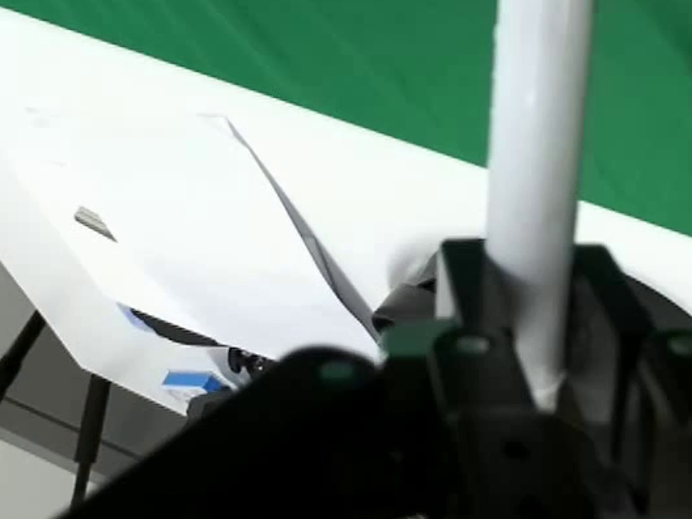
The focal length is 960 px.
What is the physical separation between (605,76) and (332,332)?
414 millimetres

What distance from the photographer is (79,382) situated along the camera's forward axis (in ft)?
5.648

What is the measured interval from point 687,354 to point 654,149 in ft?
0.904

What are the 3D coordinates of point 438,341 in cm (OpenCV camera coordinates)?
(1.3, 1.1, 13.0)

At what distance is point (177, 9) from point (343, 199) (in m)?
0.171

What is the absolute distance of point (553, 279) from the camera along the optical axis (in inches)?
6.19

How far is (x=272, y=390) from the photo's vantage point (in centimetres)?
11.8

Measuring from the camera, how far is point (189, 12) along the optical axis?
44.9cm

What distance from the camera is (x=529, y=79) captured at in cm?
14.3

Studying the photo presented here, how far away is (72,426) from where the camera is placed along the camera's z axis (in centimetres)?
178.4

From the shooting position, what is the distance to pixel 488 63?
1.261 ft

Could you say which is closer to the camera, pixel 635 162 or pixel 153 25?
pixel 635 162

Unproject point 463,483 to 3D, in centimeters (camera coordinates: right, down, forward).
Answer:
(1.1, 2.2, 9.5)

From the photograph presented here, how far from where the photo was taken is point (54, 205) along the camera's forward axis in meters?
0.807

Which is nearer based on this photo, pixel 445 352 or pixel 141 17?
pixel 445 352

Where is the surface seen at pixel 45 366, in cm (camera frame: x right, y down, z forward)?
(-53.0, 18.7, 171.8)

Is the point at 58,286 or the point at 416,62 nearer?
the point at 416,62

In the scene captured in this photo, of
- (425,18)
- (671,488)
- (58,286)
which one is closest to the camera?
(671,488)

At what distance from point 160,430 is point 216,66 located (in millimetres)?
1218

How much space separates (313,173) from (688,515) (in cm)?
46.6

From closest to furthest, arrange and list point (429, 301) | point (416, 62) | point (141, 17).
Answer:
point (416, 62)
point (141, 17)
point (429, 301)

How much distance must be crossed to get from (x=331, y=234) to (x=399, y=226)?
6.3 cm

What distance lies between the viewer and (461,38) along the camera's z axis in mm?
380
